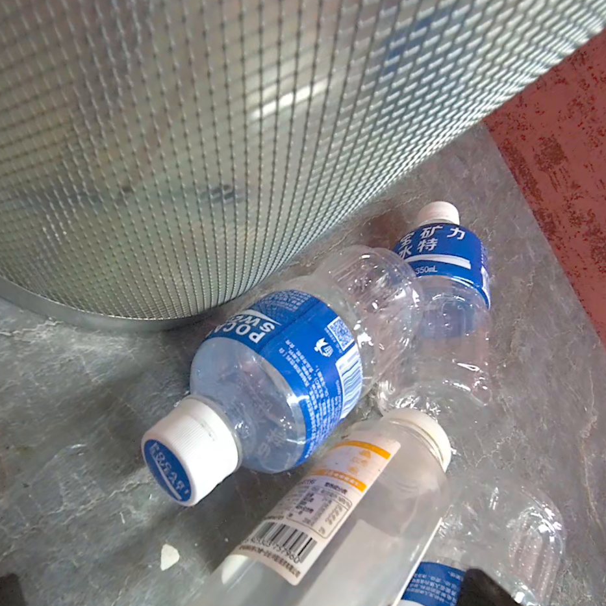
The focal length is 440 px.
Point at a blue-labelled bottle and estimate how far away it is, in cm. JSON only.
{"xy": [285, 367], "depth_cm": 16.2}
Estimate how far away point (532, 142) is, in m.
0.595
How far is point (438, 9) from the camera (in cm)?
8.4
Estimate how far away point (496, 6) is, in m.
0.086
